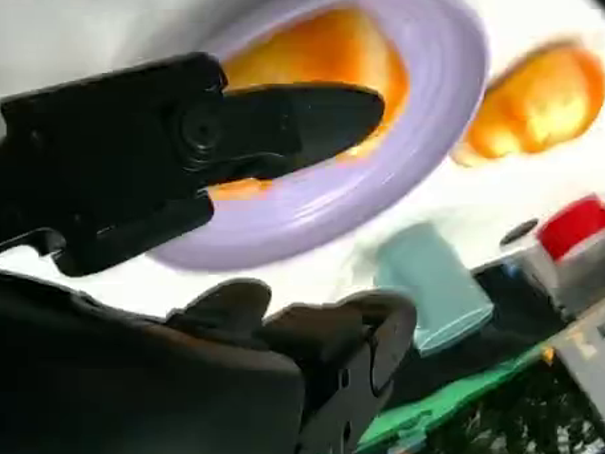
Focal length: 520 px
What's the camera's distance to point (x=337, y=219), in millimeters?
It's roughly 350 mm from the lens.

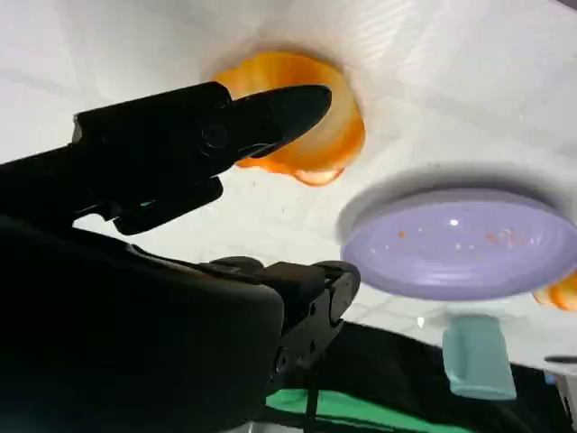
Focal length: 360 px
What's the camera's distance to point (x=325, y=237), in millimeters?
It's roughly 372 mm from the lens.

